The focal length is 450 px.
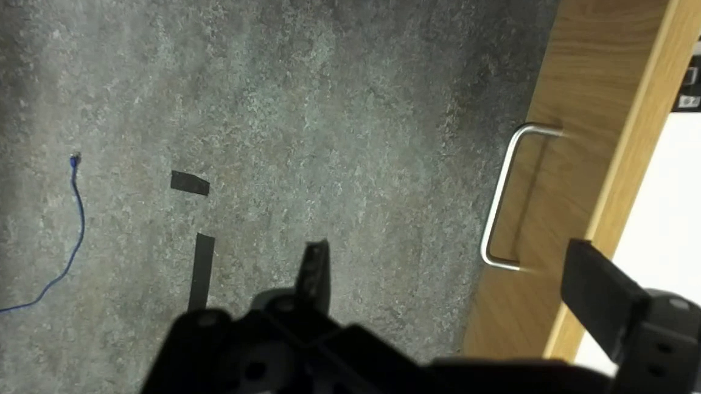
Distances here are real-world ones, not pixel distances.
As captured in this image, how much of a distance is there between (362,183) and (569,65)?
2.739ft

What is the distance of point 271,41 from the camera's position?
3.370 feet

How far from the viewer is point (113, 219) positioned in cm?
120.0

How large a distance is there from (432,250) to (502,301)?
83.0 centimetres

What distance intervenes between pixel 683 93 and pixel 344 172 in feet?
2.764

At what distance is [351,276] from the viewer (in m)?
1.187

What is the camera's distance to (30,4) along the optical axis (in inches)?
41.35

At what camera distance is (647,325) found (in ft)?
0.322

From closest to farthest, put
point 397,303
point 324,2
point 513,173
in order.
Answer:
point 513,173
point 324,2
point 397,303

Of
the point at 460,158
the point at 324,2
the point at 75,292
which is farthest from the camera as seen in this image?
the point at 75,292

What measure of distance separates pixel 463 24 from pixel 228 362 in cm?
100.7

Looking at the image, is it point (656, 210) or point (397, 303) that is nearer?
point (656, 210)

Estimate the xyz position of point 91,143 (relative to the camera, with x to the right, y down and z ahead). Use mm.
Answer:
(-651, -135, 1140)

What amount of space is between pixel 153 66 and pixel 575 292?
44.07 inches

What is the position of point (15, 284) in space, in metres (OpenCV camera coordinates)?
(-0.950, 0.250, 1.286)

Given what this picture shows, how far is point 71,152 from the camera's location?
115.1 centimetres

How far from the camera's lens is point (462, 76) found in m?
1.012

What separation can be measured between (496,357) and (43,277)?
136.2 cm

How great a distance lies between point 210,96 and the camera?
42.44 inches

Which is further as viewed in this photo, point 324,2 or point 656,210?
point 324,2

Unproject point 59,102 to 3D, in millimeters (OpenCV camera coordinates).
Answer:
(-713, -232, 1114)

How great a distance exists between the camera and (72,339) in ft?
4.374

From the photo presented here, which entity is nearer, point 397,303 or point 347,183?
point 347,183
